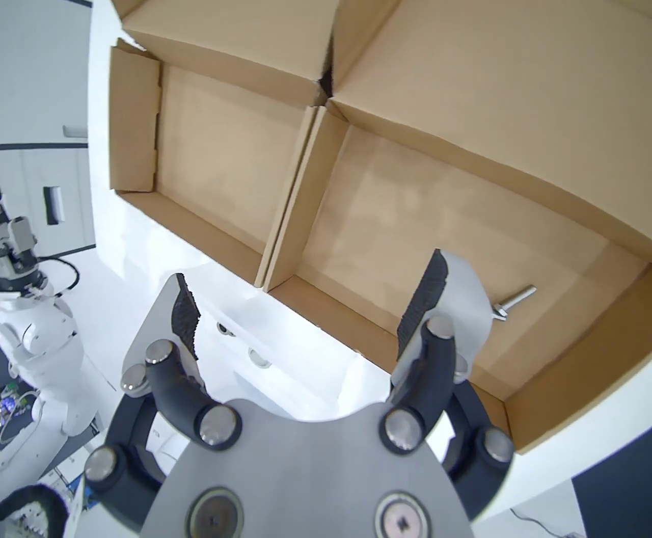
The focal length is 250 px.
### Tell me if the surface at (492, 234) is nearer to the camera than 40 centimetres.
yes

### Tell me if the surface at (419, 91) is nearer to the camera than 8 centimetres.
no

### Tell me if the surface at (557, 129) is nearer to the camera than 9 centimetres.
no

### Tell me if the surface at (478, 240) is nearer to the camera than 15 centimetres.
no

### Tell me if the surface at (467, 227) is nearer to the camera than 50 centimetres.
yes

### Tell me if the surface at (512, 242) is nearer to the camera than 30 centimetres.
yes

